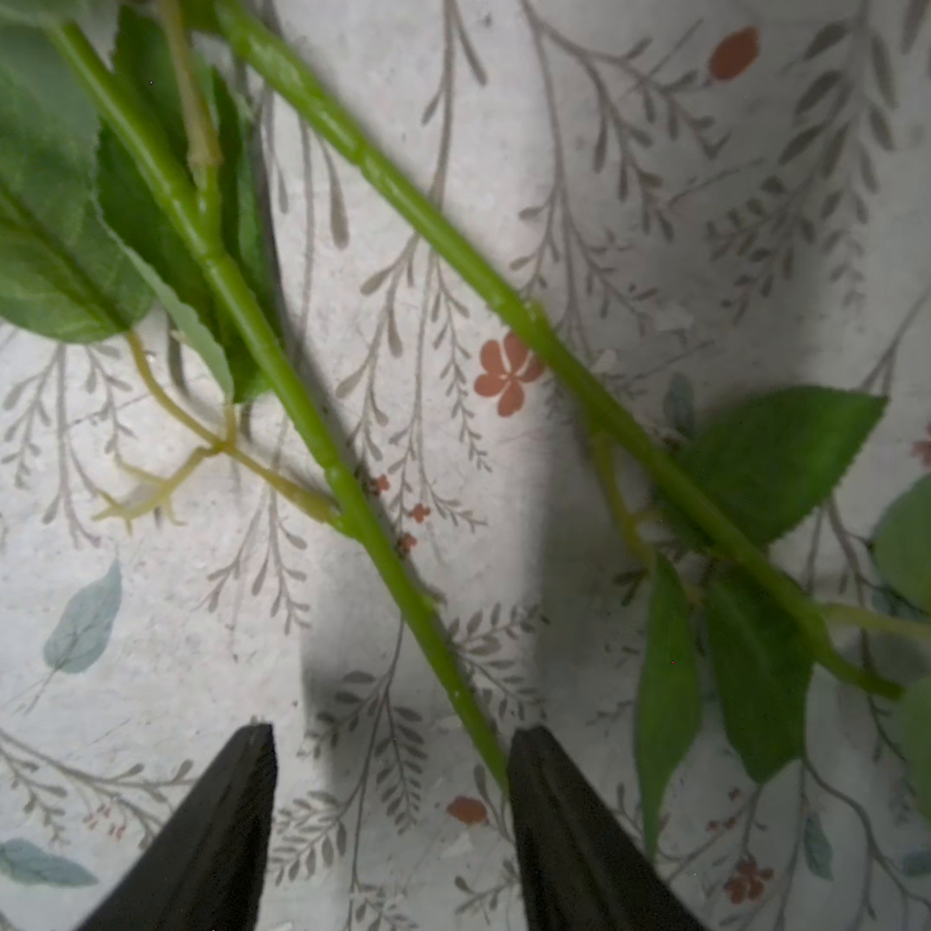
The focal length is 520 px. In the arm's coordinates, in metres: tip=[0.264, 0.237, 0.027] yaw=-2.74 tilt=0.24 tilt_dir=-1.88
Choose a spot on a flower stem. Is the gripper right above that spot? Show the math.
Flower stem: at (278, 378)
Where the gripper would land: (387, 674)
Error right in the image ≈ -0.019 m
Error up in the image ≈ 0.062 m
Image right, in the arm's axes = (cos(yaw), sin(yaw)) = (cos(-2.74), sin(-2.74)) = (-0.920, -0.391)
Image up, in the arm's axes = (-sin(yaw), cos(yaw)) = (0.391, -0.920)
Move = error right · image right + error up · image up = -0.019 · (-0.920, -0.391) + 0.062 · (0.391, -0.920) = (0.042, -0.050) m
Target = tip + move = (0.264, 0.237) + (0.042, -0.050) = (0.306, 0.187) m
Length of the move = √(0.042² + (-0.050)²) = 0.065 m
Lined up (within 0.02 m)? 0.065 ≥ 0.02, so no
